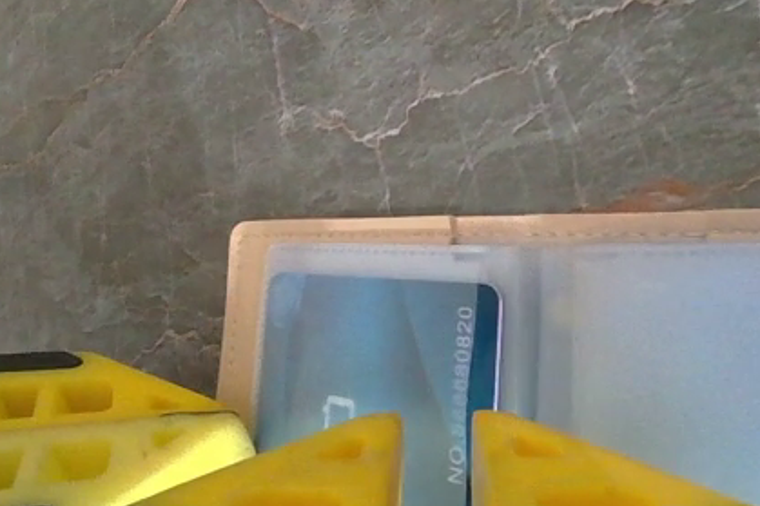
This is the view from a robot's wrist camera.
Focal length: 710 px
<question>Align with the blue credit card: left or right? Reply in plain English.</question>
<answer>Left, no doubt.</answer>
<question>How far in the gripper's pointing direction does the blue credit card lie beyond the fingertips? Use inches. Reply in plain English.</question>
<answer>The blue credit card: 1.4 inches.</answer>
